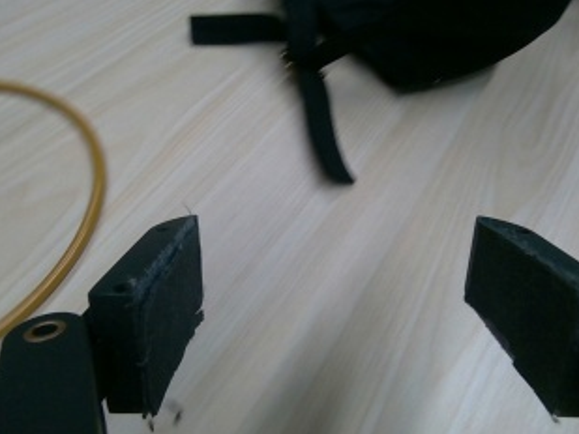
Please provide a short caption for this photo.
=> Dark gripper jaws above a pale tabletop
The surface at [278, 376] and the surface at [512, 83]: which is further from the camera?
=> The surface at [512, 83]
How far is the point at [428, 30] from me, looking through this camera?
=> Around 20.5cm
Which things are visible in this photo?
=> The photo shows two dark gripper jaws, a black item with straps, a curved golden-brown band or tube, and a pale wood-grain surface.
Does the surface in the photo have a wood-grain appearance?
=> Yes, it does.
